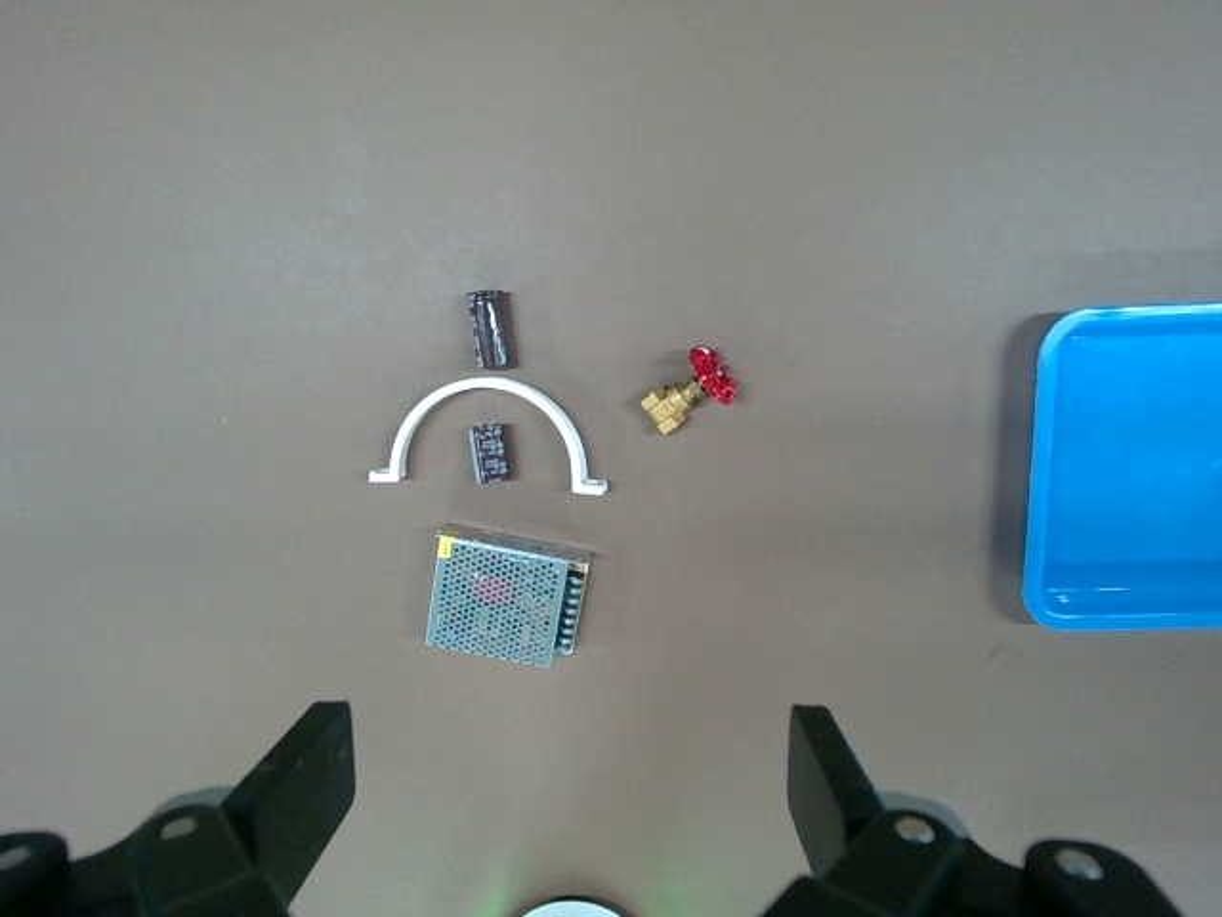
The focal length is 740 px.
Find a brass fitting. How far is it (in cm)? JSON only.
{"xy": [669, 405], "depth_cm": 59.9}
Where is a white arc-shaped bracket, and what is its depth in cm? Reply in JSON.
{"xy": [587, 486], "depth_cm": 61.5}
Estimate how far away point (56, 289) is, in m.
0.626
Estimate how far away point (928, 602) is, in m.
0.644
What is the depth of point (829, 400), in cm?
61.6
